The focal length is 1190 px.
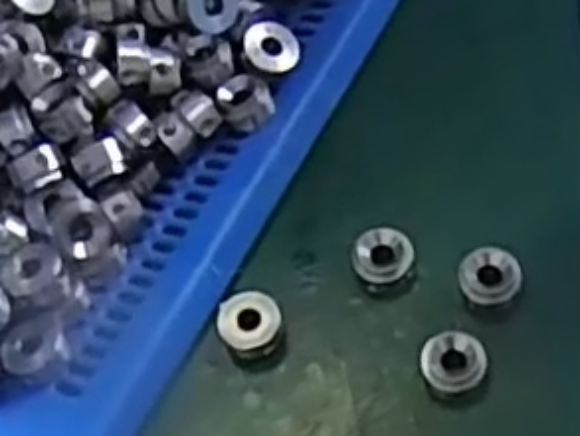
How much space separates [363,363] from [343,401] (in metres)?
0.014

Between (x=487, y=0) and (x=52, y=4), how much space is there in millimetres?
156

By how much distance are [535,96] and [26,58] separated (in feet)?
0.564

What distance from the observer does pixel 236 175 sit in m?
0.401

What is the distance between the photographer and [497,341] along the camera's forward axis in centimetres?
37.2

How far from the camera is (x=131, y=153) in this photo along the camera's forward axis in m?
0.394

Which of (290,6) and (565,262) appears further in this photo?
(290,6)

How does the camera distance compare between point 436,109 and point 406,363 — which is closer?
point 406,363

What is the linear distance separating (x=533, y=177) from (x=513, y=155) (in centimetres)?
1.1

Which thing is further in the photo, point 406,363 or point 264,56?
point 264,56

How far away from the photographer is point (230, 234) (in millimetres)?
390

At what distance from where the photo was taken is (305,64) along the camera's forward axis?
421 millimetres

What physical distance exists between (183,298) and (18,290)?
0.052 meters

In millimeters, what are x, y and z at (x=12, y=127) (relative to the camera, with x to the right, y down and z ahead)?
(-91, -29, 393)

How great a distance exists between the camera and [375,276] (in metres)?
0.383

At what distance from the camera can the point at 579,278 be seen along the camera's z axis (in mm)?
376

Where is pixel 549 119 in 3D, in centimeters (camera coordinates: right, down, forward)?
(8.7, -3.3, 39.7)

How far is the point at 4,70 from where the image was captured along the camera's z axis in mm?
395

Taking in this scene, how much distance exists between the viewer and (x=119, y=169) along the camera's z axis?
393mm

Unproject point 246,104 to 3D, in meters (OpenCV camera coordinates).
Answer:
(-0.015, -0.039, 0.410)

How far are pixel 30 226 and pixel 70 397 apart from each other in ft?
0.194
